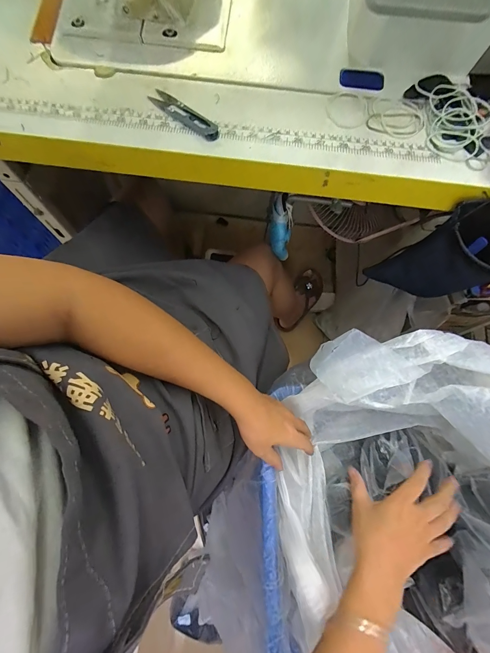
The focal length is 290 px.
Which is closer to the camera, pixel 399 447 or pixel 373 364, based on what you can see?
pixel 373 364

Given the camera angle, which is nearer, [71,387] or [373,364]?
[71,387]

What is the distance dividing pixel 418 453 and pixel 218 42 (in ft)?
1.941

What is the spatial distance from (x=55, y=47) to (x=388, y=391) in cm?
58.9

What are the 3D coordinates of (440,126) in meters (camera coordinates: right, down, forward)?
(0.224, -0.229, 0.331)

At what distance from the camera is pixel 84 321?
0.775 ft

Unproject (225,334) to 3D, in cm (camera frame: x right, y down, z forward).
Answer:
(-3.1, 1.3, 44.6)

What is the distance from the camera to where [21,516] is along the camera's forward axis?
0.145m

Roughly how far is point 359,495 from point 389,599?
0.320 feet

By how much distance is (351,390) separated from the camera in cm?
33.9

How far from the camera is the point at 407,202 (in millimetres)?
343

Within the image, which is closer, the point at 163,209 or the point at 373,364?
the point at 373,364

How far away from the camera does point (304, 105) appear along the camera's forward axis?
0.342 meters

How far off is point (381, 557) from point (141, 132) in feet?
1.735

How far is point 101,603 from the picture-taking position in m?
0.148

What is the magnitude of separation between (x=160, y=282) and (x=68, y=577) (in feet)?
1.124

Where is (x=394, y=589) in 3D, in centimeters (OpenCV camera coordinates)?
(14.8, 26.1, 28.8)

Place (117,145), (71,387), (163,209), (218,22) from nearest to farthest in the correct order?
(71,387)
(117,145)
(218,22)
(163,209)

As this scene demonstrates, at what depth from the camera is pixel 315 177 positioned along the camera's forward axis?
0.325m

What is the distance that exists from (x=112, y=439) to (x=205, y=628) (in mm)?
794

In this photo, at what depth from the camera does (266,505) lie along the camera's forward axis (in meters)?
0.368

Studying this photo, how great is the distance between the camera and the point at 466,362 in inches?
12.89

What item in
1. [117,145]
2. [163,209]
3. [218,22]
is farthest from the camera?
[163,209]
